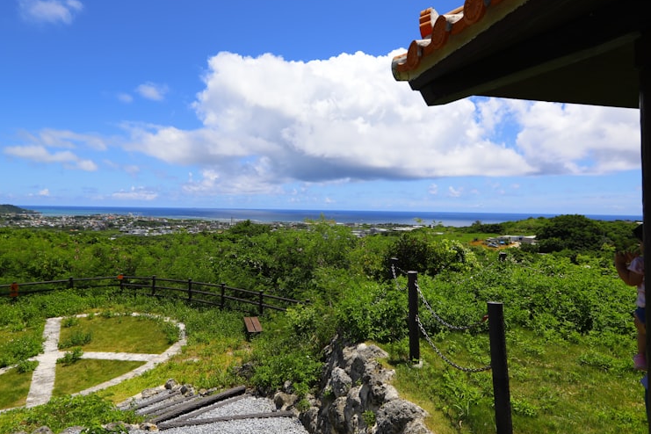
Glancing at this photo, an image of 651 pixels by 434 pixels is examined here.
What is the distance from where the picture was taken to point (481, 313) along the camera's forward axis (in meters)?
7.70

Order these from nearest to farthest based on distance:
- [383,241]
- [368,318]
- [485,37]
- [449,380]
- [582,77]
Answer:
[485,37] → [582,77] → [449,380] → [368,318] → [383,241]

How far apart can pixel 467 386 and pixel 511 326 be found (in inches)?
116

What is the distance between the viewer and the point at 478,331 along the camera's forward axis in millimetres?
7483

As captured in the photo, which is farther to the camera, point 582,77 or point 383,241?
point 383,241

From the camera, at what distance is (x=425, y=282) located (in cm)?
944

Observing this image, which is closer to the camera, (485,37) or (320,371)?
(485,37)

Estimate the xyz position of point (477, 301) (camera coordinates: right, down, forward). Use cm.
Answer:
(301, 167, 832)

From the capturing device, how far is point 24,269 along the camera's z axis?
55.7ft

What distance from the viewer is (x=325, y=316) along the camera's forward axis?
31.6ft

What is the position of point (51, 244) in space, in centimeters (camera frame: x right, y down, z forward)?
(-1251, 125, 1828)

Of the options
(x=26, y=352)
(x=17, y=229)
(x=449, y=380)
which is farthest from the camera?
(x=17, y=229)

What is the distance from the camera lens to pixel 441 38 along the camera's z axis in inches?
90.6

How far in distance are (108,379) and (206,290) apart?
254 inches

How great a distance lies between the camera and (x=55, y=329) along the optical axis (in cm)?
1339

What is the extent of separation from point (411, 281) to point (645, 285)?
451cm

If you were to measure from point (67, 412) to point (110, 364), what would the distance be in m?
3.67

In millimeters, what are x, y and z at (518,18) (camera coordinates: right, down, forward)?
(888, -918, 1865)

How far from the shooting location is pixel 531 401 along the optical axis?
5100mm

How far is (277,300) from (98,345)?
19.1ft

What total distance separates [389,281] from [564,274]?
14.2ft

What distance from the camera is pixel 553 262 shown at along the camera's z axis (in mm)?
11820

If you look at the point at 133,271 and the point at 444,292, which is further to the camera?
the point at 133,271
